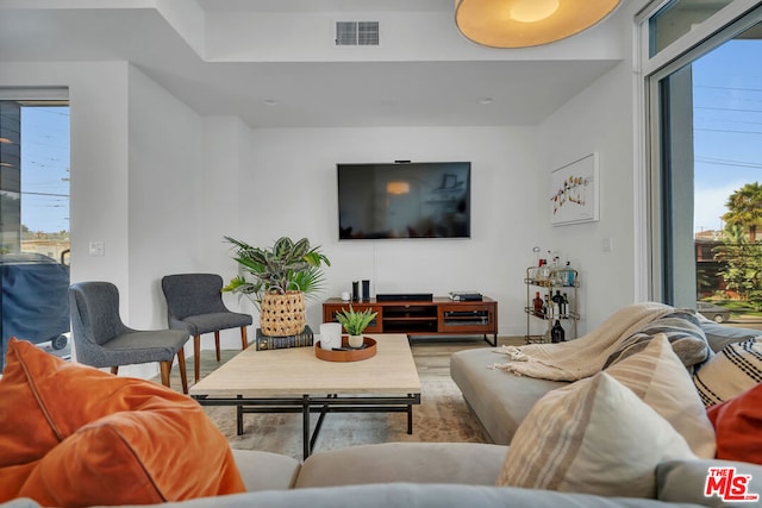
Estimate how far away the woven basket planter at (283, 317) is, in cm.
209.8
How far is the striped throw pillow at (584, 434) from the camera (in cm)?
55.1
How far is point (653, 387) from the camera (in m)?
0.841
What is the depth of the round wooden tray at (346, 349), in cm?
186.3
